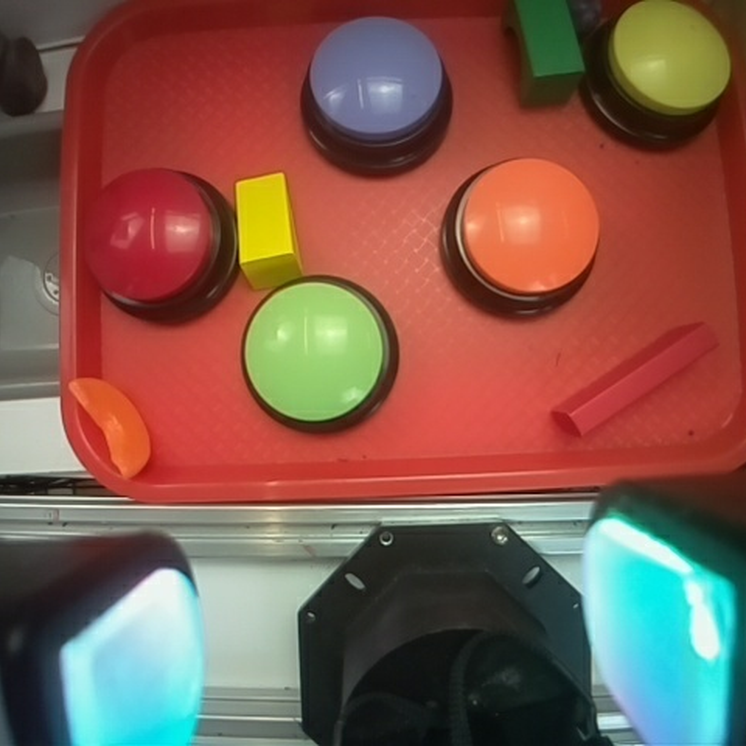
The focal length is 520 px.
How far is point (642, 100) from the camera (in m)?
0.277
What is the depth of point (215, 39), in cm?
30.1
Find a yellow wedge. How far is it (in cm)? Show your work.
Position in the image: (268, 229)
Endpoints: (238, 237), (293, 227)
Span in pixels = √((293 − 238)² + (237 − 227)²) = 56 px
Real span ≈ 3.1 cm
Distance = focal length × real span / span in pixels = 520 × 3.1 / 56 = 28.8 cm
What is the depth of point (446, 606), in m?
0.222
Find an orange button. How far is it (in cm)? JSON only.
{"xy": [522, 232], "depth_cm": 26.1}
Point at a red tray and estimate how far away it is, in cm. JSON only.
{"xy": [437, 443], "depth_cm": 29.3}
